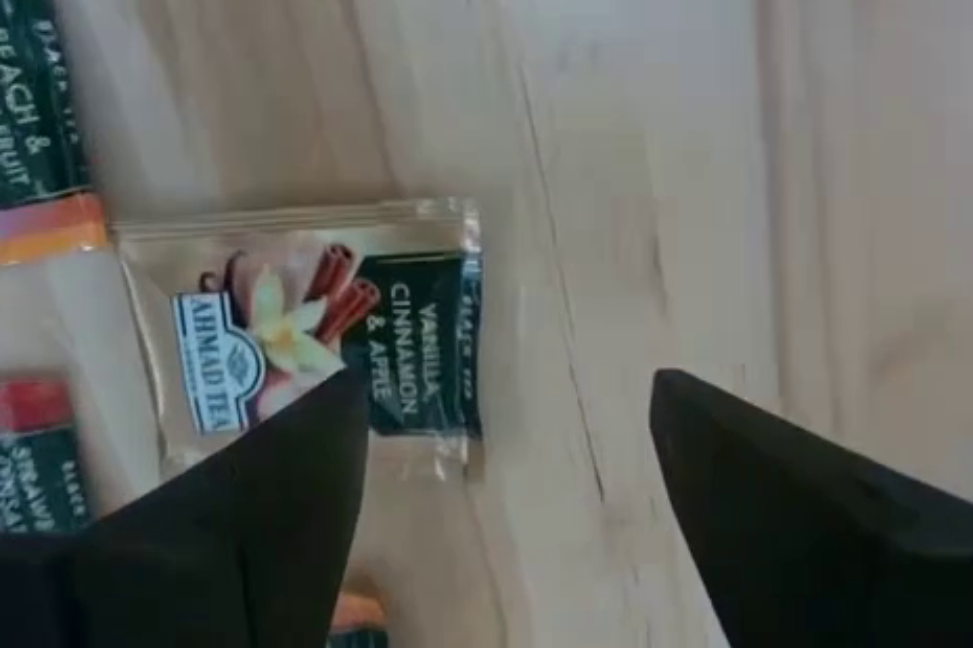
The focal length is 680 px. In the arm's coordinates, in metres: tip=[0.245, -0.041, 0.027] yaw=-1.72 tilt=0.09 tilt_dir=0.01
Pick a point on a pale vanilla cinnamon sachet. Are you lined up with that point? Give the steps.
Pale vanilla cinnamon sachet: pixel (312, 327)
Spot straight below the gripper: (497, 304)
Gap right in the picture ≈ -0.041 m
Gap up in the picture ≈ -0.004 m
Picture right, in the arm's axes = (cos(yaw), sin(yaw)) = (cos(-1.72), sin(-1.72)) = (-0.149, -0.989)
Picture up, in the arm's axes = (-sin(yaw), cos(yaw)) = (0.989, -0.149)
Move = gap right * picture right + gap up * picture up = -0.041 * (-0.149, -0.989) + (-0.004) * (0.989, -0.149) = (0.002, 0.041) m
Goal = tip + move = (0.245, -0.041) + (0.002, 0.041) = (0.247, 0.000) m
Distance to move = sqrt(0.002^2 + 0.041^2) = 0.041 m
Lined up (within 0.02 m)? 0.041 >= 0.02, so no
